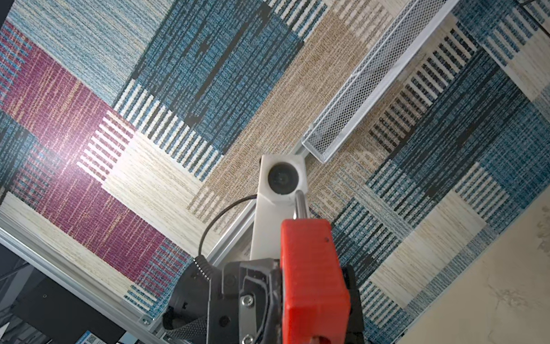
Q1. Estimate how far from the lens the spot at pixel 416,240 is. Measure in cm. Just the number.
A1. 62.5

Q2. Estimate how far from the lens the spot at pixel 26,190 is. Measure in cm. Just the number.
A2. 72.1

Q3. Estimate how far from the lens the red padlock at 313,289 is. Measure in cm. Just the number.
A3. 10.1

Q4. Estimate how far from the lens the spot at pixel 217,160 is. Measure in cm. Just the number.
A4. 65.7

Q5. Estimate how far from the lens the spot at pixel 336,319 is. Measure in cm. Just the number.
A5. 9.8

